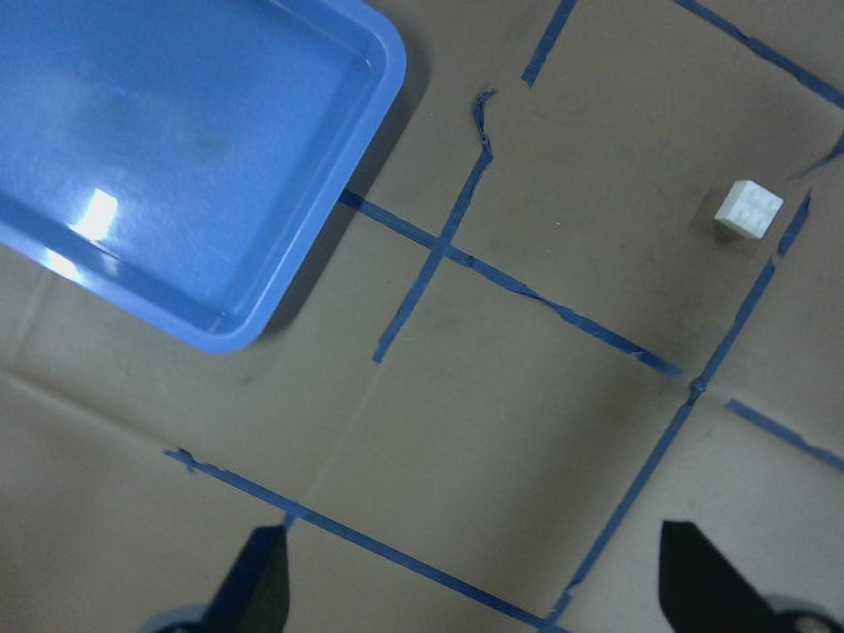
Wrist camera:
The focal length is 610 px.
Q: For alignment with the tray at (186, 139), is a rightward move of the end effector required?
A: No.
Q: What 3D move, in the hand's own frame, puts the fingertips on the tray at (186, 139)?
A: Left by 18.5 centimetres, up by 16.0 centimetres, forward by 29.7 centimetres.
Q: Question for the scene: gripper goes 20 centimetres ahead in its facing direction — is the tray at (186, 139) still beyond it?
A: Yes.
